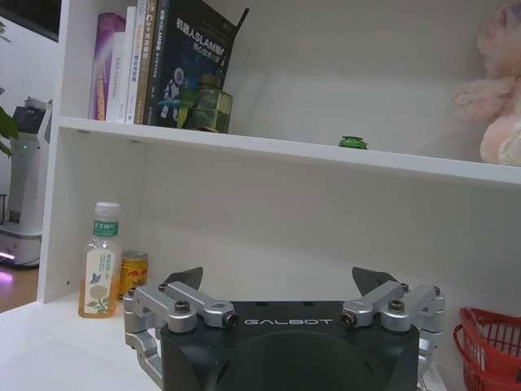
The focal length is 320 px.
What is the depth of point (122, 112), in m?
0.573
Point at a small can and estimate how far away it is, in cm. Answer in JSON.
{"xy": [134, 261], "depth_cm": 63.4}
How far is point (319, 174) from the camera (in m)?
0.649
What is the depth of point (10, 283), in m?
2.231
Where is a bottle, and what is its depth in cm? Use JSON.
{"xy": [100, 284], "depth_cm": 55.5}
